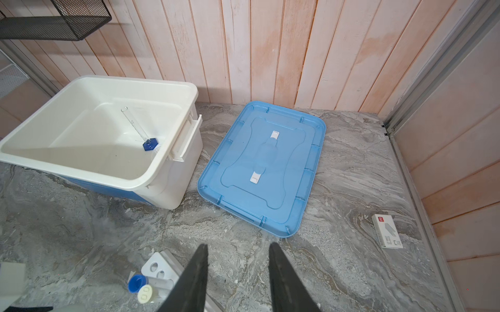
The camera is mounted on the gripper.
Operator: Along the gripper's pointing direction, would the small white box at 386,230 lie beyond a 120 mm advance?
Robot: yes
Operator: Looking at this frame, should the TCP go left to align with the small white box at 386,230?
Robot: no
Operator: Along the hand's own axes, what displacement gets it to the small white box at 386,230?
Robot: right 286 mm / down 184 mm / forward 169 mm
